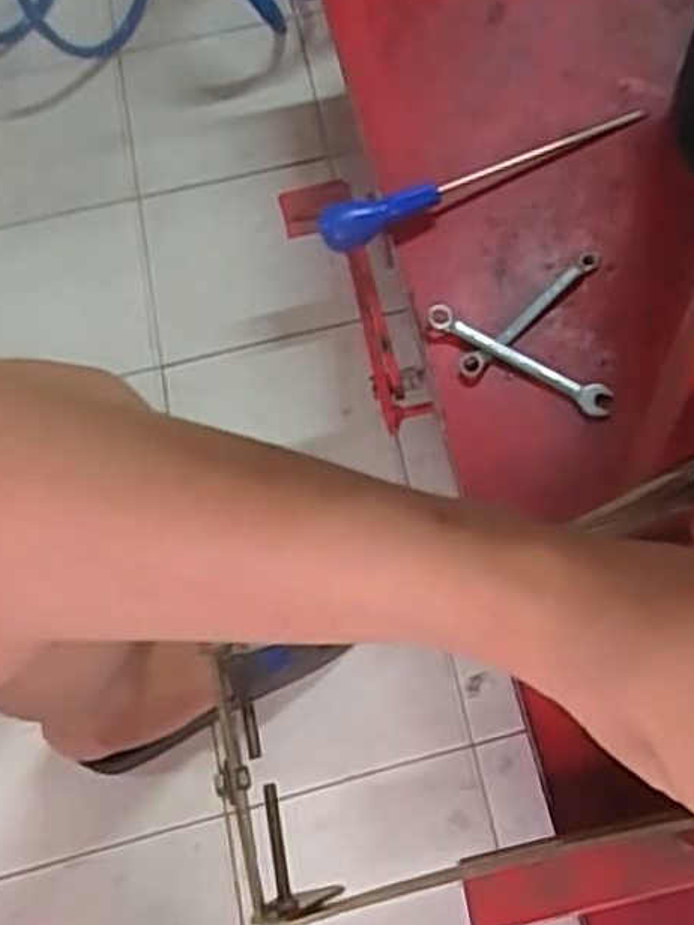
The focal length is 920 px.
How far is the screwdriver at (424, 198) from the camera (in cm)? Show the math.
Edges: (317, 229), (642, 120)
Real span across the view ~ 26.5 cm
Span in pixels = sqrt((642 - 317)**2 + (229 - 120)**2) = 343 px
Distance from the camera = focal length * real span / span in pixels = 920 * 26.5 / 343 = 71.1 cm
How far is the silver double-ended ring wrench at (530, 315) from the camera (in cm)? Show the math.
Edges: (460, 377), (593, 253)
Real span across the view ~ 13.4 cm
Span in pixels = sqrt((593 - 460)**2 + (377 - 253)**2) = 182 px
Distance from the camera = focal length * real span / span in pixels = 920 * 13.4 / 182 = 67.7 cm
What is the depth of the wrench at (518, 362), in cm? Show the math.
Edges: (426, 315), (610, 408)
Real span across the view ~ 14.9 cm
Span in pixels = sqrt((610 - 426)**2 + (408 - 315)**2) = 206 px
Distance from the camera = focal length * real span / span in pixels = 920 * 14.9 / 206 = 66.5 cm
